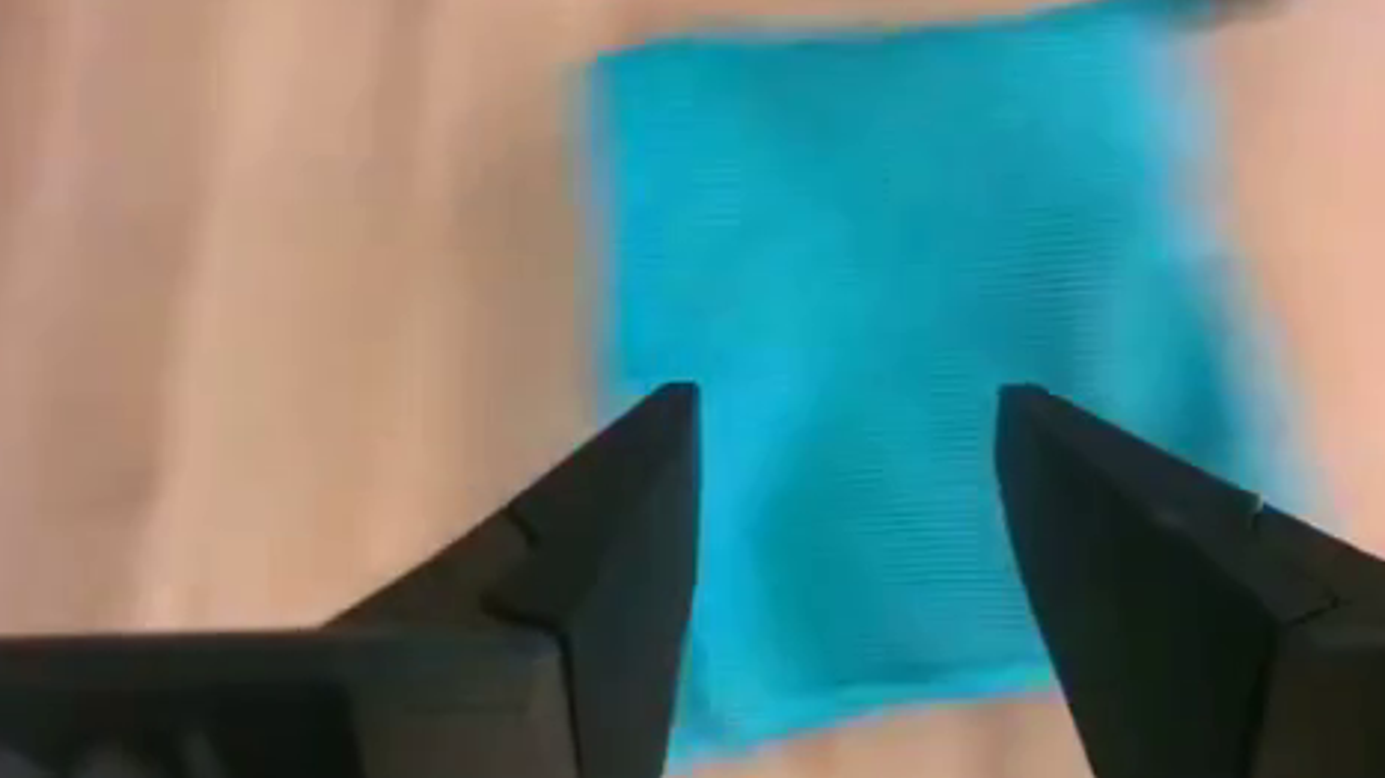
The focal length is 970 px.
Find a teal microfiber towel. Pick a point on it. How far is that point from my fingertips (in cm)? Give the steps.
Where the fingertips would meet: pixel (877, 423), depth ≈ 10.9 cm
Teal microfiber towel: pixel (902, 233), depth ≈ 21.9 cm
Ahead = object depth - fingertip depth = 21.9 - 10.9 = 11.0 cm
Right of the fingertips ≈ 1.6 cm
Down from the fingertips ≈ -2.4 cm
Distance = sqrt(ahead^2 + right^2 + down^2) = sqrt(11.0^2 + 1.6^2 + (-2.4)^2) = 11.4 cm
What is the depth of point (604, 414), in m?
0.215
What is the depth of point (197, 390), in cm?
21.4
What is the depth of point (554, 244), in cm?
22.4
